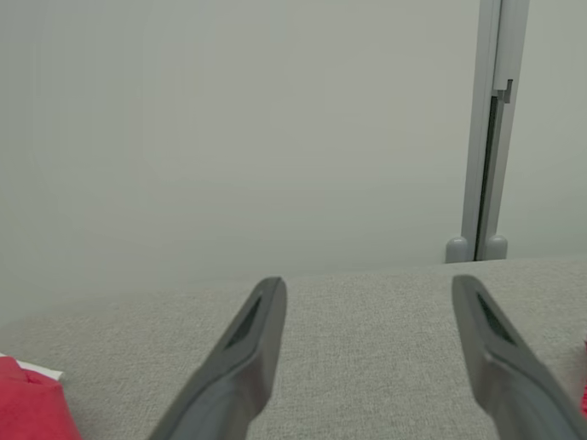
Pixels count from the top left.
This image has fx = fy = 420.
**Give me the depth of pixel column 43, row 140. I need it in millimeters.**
approximately 706 mm

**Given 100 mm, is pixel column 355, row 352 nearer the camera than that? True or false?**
false

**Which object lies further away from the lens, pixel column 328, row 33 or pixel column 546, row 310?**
pixel column 328, row 33

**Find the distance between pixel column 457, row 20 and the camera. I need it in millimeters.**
approximately 584 mm

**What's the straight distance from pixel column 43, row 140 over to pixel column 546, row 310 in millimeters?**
approximately 721 mm

